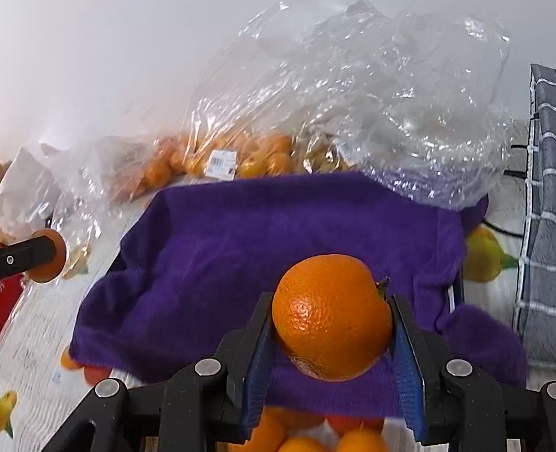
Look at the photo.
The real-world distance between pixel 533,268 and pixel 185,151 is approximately 46.0cm.
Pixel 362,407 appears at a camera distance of 18.6cm.
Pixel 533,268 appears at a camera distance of 20.0cm.
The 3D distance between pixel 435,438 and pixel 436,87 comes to 29.1cm.
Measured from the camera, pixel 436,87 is 26.7cm away.
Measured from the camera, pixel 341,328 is 9.5cm away.
